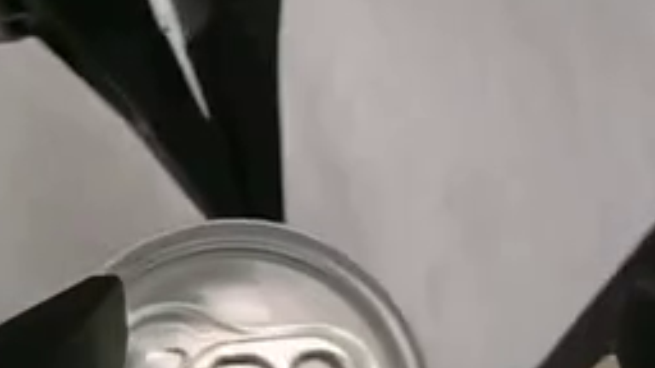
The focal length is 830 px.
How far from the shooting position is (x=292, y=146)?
11.43 inches

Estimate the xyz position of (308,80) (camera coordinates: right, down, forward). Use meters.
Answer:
(-0.007, -0.038, 0.308)

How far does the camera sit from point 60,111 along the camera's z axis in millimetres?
286

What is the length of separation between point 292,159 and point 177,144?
11.6 centimetres

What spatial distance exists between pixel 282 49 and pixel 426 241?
0.307ft

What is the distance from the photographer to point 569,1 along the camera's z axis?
1.147ft

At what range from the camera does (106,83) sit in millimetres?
164

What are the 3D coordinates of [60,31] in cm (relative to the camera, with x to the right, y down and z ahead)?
(-5.1, -2.9, 15.5)

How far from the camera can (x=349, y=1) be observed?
33.3 cm

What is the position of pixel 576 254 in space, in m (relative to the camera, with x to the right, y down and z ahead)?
(0.083, 0.023, 0.281)

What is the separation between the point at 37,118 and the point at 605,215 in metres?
0.199

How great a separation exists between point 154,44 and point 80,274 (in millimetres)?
113

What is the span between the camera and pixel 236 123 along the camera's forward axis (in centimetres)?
17.0

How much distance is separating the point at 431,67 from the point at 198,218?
0.364 feet

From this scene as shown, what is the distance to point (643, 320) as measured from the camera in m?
0.102

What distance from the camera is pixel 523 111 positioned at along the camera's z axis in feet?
1.026

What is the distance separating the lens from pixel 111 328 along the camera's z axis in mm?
99
